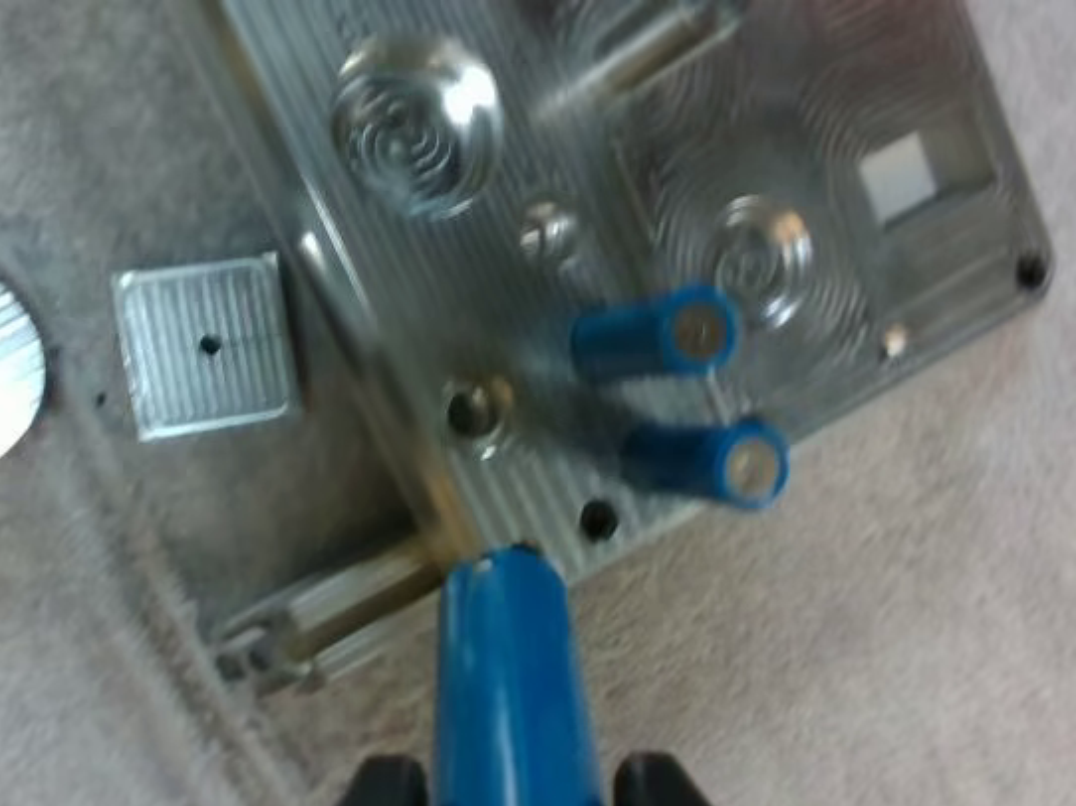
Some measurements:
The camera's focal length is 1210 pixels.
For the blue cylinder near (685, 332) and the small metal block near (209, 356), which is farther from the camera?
the small metal block
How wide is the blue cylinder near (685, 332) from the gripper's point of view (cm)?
approximately 1.5 cm
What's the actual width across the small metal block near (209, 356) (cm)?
approximately 3.9 cm
